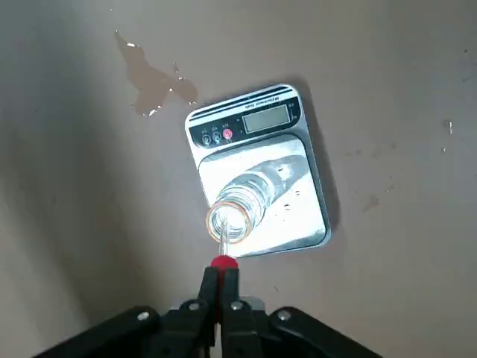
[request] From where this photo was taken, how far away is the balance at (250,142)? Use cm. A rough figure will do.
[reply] ~35cm
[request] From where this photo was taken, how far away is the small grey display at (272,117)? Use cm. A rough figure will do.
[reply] ~34cm
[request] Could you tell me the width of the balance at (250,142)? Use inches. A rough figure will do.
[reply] ~6in
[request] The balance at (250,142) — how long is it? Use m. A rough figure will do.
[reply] ~0.20m
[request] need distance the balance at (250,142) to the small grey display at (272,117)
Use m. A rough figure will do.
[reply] ~0.04m
